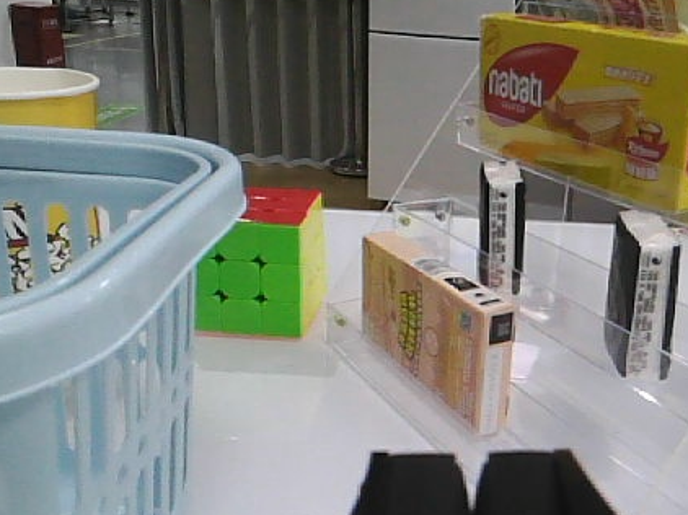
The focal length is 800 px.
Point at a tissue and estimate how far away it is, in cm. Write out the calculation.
Position in the image: (644, 299)
Edges: (634, 376), (649, 214)
Apparent span = √((649 - 634)² + (376 - 214)²) = 163 px
Real span ≈ 8.3 cm
Depth = focal length · real span / apparent span = 800 · 8.3 / 163 = 40.7 cm
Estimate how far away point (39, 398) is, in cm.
20.7
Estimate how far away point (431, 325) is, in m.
0.511
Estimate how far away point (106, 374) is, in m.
0.256
